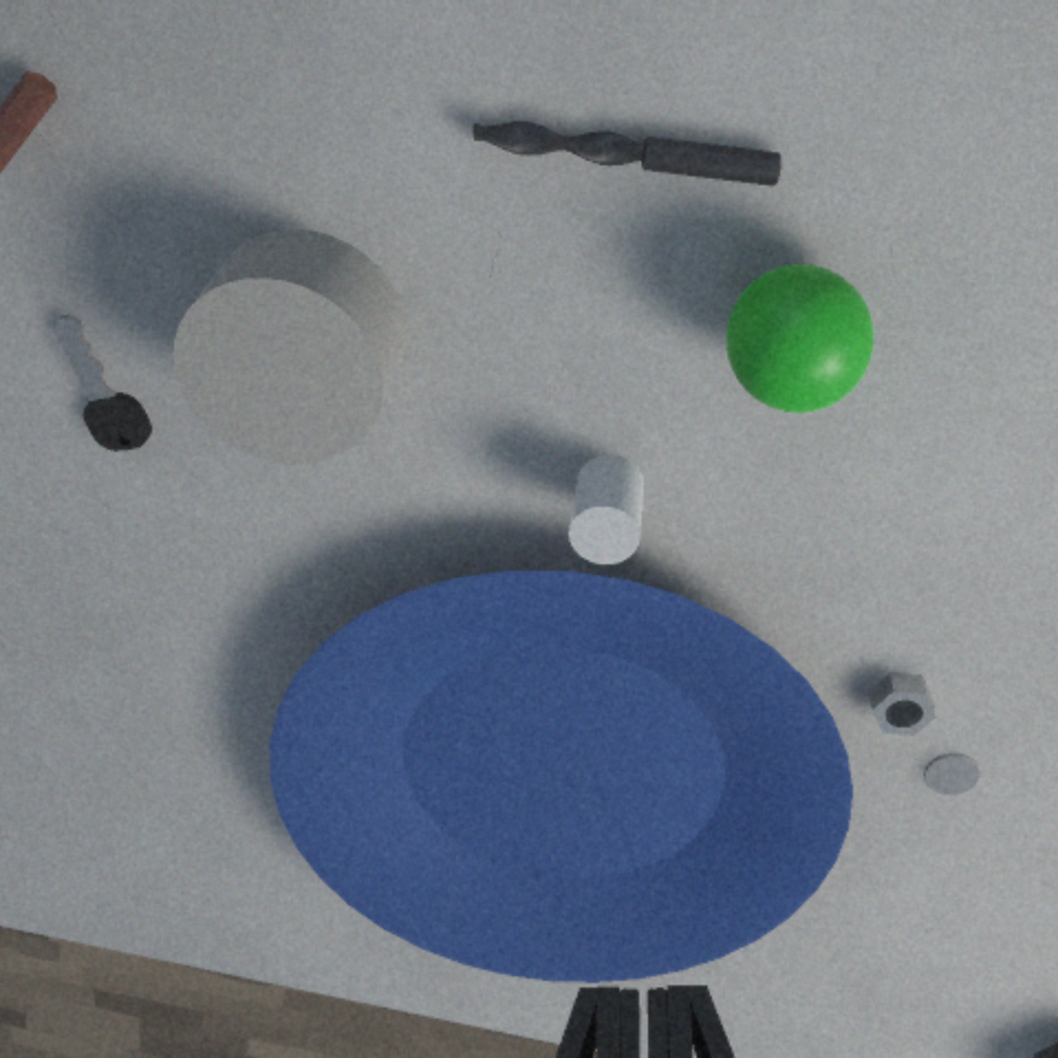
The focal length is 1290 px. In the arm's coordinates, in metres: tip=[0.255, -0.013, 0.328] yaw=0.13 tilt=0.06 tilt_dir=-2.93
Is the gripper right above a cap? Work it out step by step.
Cap: at (607, 510)
Where the gripper would land: (687, 77)
Gap right in the picture ≈ -0.022 m
Gap up in the picture ≈ -0.115 m
Picture right, in the arm's axes = (cos(yaw), sin(yaw)) = (cos(0.13), sin(0.13)) = (0.992, 0.130)
Picture up, in the arm's axes = (-sin(yaw), cos(yaw)) = (-0.130, 0.992)
Move = gap right × picture right + gap up × picture up = -0.022 × (0.992, 0.130) + (-0.115) × (-0.130, 0.992) = (-0.007, -0.117) m
Goal = tip + move = (0.255, -0.013) + (-0.007, -0.117) = (0.248, -0.130) m
Distance to move = √((-0.007)² + (-0.117)²) = 0.117 m
Lined up (within 0.02 m)? 0.117 ≥ 0.02, so no
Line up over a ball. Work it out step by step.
Ball: at (799, 338)
Where the gripper would land: (687, 77)
Gap right in the picture ≈ 0.029 m
Gap up in the picture ≈ -0.054 m
Picture right, in the arm's axes = (cos(yaw), sin(yaw)) = (cos(0.13), sin(0.13)) = (0.992, 0.130)
Picture up, in the arm's axes = (-sin(yaw), cos(yaw)) = (-0.130, 0.992)
Move = gap right × picture right + gap up × picture up = 0.029 × (0.992, 0.130) + (-0.054) × (-0.130, 0.992) = (0.036, -0.050) m
Goal = tip + move = (0.255, -0.013) + (0.036, -0.050) = (0.291, -0.063) m
Distance to move = √(0.036² + (-0.050)²) = 0.062 m
Already lined up (within 0.02 m)? 0.062 ≥ 0.02, so no
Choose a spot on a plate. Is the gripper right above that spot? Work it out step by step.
Plate: at (560, 776)
Where the gripper would land: (687, 77)
Gap right in the picture ≈ -0.045 m
Gap up in the picture ≈ -0.250 m
Picture right, in the arm's axes = (cos(yaw), sin(yaw)) = (cos(0.13), sin(0.13)) = (0.992, 0.130)
Picture up, in the arm's axes = (-sin(yaw), cos(yaw)) = (-0.130, 0.992)
Move = gap right × picture right + gap up × picture up = -0.045 × (0.992, 0.130) + (-0.250) × (-0.130, 0.992) = (-0.012, -0.254) m
Goal = tip + move = (0.255, -0.013) + (-0.012, -0.254) = (0.243, -0.267) m
Distance to move = √((-0.012)² + (-0.254)²) = 0.254 m
Lined up (within 0.02 m)? 0.254 ≥ 0.02, so no
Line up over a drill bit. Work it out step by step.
Drill bit: at (633, 153)
Where the gripper would land: (687, 77)
Gap right in the picture ≈ -0.014 m
Gap up in the picture ≈ -0.017 m
Picture right, in the arm's axes = (cos(yaw), sin(yaw)) = (cos(0.13), sin(0.13)) = (0.992, 0.130)
Picture up, in the arm's axes = (-sin(yaw), cos(yaw)) = (-0.130, 0.992)
Move = gap right × picture right + gap up × picture up = -0.014 × (0.992, 0.130) + (-0.017) × (-0.130, 0.992) = (-0.012, -0.019) m
Goal = tip + move = (0.255, -0.013) + (-0.012, -0.019) = (0.243, -0.032) m
Distance to move = √((-0.012)² + (-0.019)²) = 0.022 m
Already lined up (within 0.02 m)? 0.022 ≥ 0.02, so no
